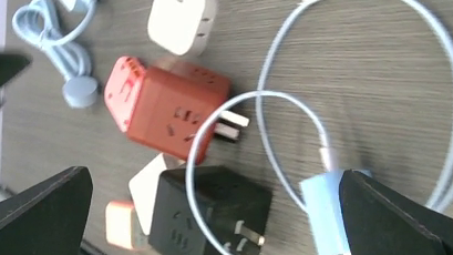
- How far does the hand have to reach forward to get level with the white plug at <183, 11>?
- Approximately 21.6 centimetres
- Which way is the white plug at <183, 11> from the gripper, left or right?
- Left
